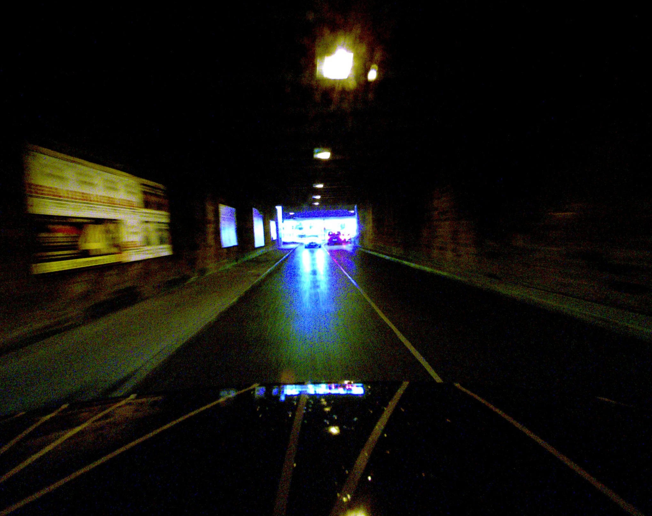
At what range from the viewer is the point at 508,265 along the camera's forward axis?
761 cm

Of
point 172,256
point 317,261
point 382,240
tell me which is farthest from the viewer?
point 382,240

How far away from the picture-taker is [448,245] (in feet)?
35.3

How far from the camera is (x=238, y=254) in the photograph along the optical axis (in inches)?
561

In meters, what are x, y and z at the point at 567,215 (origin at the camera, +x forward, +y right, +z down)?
(5.85, 4.64, -0.83)

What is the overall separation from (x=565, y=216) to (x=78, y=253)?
28.7 feet

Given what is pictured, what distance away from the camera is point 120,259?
5343 millimetres

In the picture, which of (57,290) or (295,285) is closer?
(57,290)

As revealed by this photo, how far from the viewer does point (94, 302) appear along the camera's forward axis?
475 cm

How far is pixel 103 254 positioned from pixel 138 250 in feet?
3.39

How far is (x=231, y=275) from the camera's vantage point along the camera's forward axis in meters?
10.9

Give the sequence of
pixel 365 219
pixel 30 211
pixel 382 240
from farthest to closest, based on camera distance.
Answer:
pixel 365 219
pixel 382 240
pixel 30 211

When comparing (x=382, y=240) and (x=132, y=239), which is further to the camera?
(x=382, y=240)

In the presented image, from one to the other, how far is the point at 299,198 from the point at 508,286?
19.0 meters

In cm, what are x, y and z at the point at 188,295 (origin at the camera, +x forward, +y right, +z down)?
(742, -359, 96)

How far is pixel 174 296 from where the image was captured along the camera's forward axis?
7.24m

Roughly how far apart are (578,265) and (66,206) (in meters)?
8.76

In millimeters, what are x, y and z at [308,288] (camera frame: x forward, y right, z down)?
(8842, -561, 919)

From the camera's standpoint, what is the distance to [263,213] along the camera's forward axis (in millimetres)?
21923

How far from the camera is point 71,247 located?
4267mm

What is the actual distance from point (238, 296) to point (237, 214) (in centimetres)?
810

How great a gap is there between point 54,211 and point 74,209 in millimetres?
372

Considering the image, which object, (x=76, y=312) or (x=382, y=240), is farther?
(x=382, y=240)
